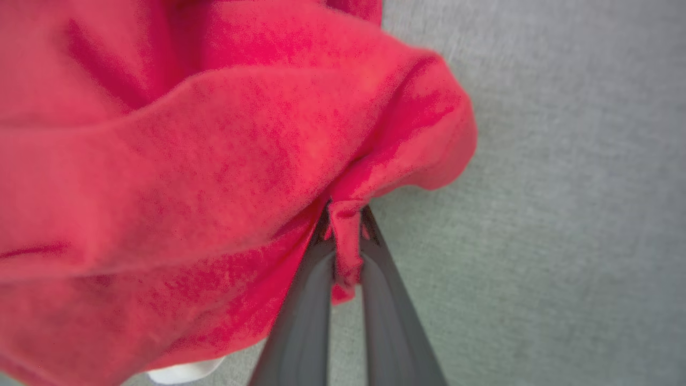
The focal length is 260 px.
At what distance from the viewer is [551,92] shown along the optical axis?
0.11 metres

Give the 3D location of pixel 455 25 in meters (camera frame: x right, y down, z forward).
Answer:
(0.050, -0.073, 0.114)

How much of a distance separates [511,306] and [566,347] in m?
0.03

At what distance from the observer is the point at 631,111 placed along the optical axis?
0.334 feet

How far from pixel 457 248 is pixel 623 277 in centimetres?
6.7

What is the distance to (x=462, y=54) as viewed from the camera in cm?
11.3

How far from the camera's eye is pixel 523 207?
4.18 inches

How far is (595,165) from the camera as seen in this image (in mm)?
103

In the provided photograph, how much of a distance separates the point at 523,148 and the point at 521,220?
30 mm

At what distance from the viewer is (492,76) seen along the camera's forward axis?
110 mm

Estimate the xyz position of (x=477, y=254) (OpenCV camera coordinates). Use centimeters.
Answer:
(5.6, 2.7, 10.8)

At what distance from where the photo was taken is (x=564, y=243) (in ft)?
0.34

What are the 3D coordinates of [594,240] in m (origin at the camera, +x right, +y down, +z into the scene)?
(0.102, 0.021, 0.102)

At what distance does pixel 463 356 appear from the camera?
10.9 cm

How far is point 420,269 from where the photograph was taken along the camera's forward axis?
4.39 inches

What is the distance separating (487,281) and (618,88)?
0.320 feet

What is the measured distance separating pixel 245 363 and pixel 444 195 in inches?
4.87

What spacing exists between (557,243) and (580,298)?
2.5 centimetres
